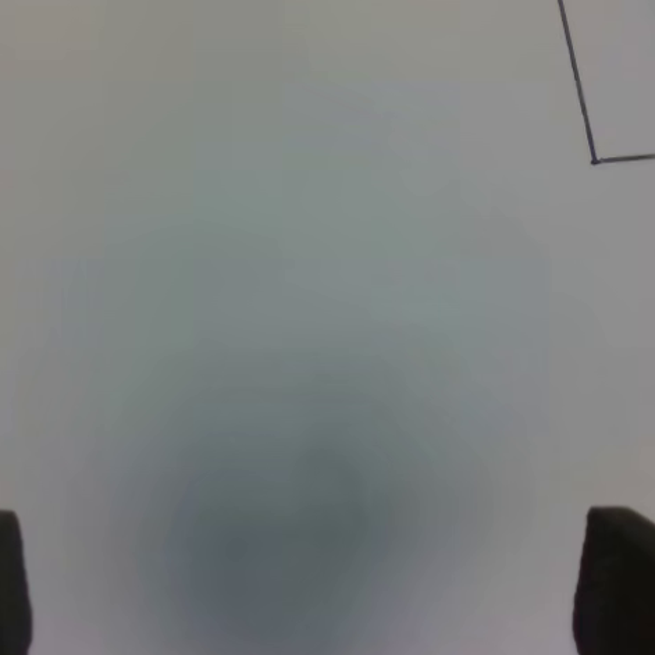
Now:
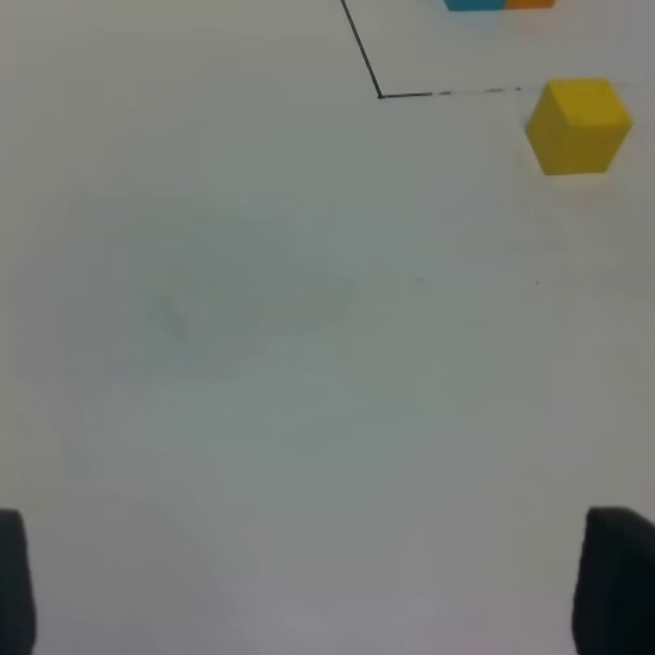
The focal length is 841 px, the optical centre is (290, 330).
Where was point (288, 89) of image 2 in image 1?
[485, 152]
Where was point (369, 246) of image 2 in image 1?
[562, 383]
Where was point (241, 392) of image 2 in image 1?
[415, 568]
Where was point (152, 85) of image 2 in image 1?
[331, 152]
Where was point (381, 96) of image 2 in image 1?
[596, 161]
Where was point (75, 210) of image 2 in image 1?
[252, 332]
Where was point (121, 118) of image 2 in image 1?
[298, 203]
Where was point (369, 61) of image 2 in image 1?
[585, 104]
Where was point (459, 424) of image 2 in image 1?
hidden
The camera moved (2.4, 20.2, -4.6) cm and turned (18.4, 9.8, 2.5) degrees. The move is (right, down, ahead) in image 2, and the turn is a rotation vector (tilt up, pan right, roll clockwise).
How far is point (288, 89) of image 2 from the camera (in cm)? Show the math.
Same point in image 1: (485, 152)
Lens distortion: small
With the camera's turn undone = (485, 152) rotated by (-18.4, -9.8, -2.5) degrees = (333, 422)
Disparity in y = 422 - 89 = 333 px
Pixels from centre = 422 - 330 = 92 px
Depth = (focal length * move down - pixels from centre * move ahead) / disparity = (841 * 20.2 - 92 * (-4.6)) / 333 = (16988.2 - (-423.2)) / 333 = 17411.4 / 333 = 52.3 cm
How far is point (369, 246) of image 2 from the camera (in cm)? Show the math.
Same point in image 1: (562, 383)
Lens distortion: small
With the camera's turn undone = (562, 383) rotated by (-18.4, -9.8, -2.5) degrees = (431, 652)
Disparity in y = 652 - 246 = 406 px
Pixels from centre = 652 - 330 = 322 px
Depth = (focal length * move down - pixels from centre * move ahead) / disparity = (841 * 20.2 - 322 * (-4.6)) / 406 = (16988.2 - (-1481.2)) / 406 = 18469.4 / 406 = 45.5 cm
